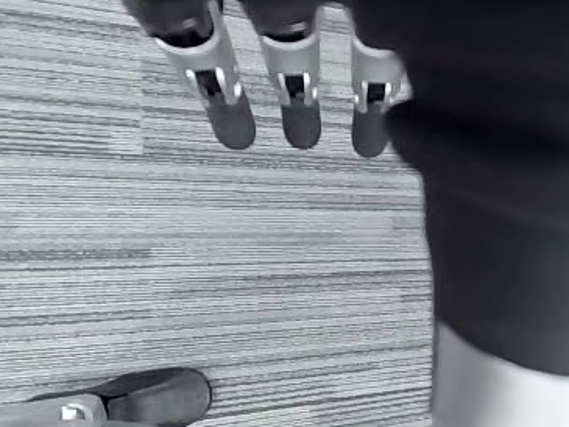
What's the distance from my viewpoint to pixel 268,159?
Its depth is about 0.625 metres.
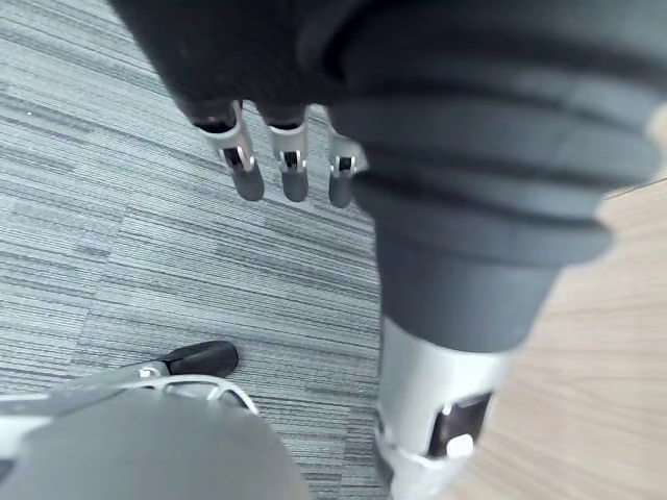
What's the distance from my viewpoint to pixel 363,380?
Its depth is about 0.640 metres.
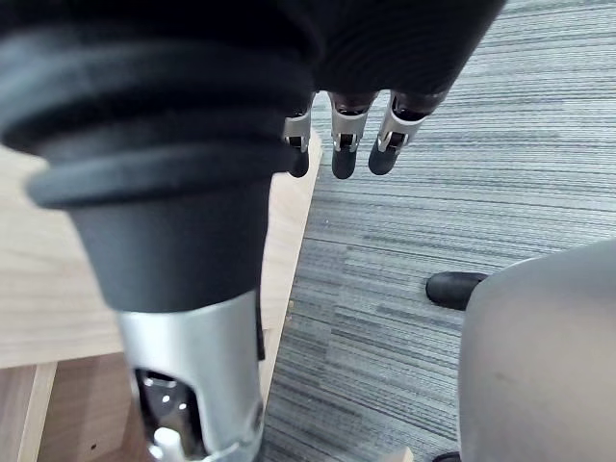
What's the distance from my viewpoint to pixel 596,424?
Its depth is about 0.105 metres.
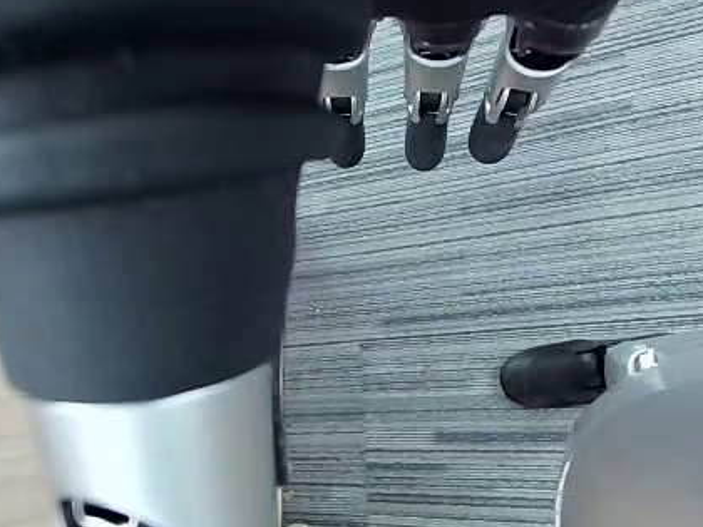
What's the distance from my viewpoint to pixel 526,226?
Its depth is about 0.611 metres.
